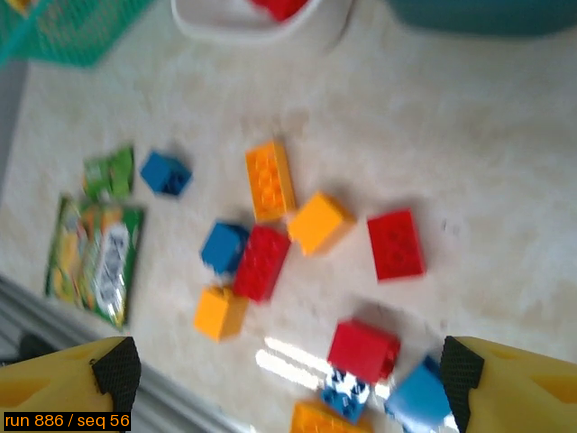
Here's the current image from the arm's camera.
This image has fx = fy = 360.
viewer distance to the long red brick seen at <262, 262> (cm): 30.3
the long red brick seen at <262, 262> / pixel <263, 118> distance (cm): 13.8
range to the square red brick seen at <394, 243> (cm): 25.0
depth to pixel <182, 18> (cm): 31.7
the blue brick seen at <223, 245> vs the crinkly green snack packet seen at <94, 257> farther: crinkly green snack packet
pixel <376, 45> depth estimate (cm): 29.2
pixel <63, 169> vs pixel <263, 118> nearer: pixel <263, 118>
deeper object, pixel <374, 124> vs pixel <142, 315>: pixel <142, 315>
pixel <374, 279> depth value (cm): 27.7
